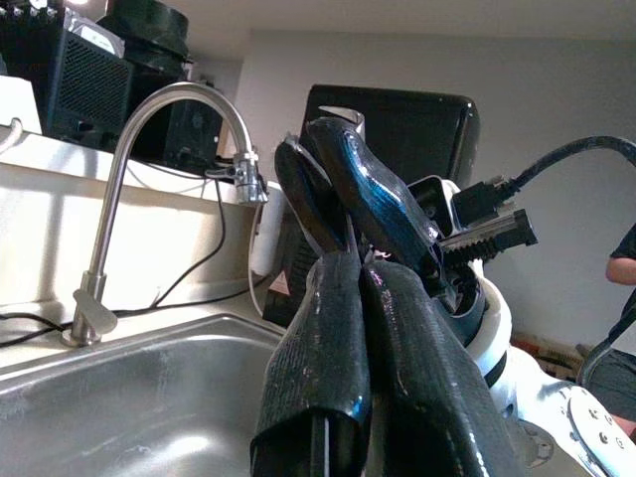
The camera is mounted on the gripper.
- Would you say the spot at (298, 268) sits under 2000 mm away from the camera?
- Yes.
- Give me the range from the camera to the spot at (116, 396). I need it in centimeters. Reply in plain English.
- The estimated depth of the spot at (116, 396) from the camera is 49.4 cm.
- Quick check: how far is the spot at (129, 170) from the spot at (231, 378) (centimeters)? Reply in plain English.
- The distance separating the spot at (129, 170) and the spot at (231, 378) is roughly 34.7 cm.
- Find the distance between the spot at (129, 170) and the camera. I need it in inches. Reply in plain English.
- The spot at (129, 170) has a depth from the camera of 21.3 in.
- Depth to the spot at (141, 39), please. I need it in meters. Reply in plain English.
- The z-distance from the camera to the spot at (141, 39) is 0.650 m.
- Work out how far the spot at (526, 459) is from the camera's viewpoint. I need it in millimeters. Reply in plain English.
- The spot at (526, 459) has a depth from the camera of 202 mm.
